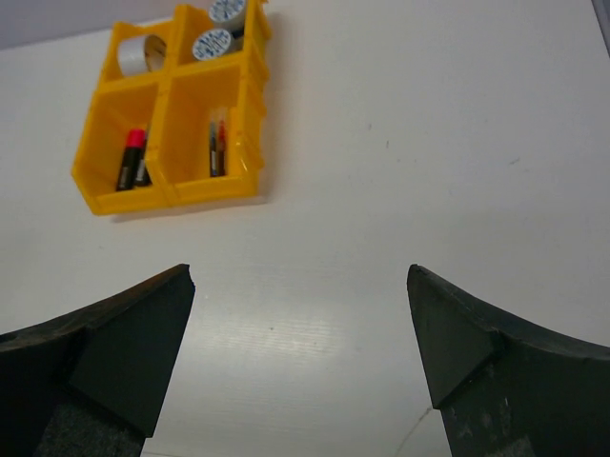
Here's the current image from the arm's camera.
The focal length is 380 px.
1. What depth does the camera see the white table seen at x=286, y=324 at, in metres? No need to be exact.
0.42
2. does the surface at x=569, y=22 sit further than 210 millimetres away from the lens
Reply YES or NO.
YES
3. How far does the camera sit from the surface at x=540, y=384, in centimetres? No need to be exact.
6
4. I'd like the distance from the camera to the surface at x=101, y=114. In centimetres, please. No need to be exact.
52
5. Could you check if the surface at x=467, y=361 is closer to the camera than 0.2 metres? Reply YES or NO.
YES
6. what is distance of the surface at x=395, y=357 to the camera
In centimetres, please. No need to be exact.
38
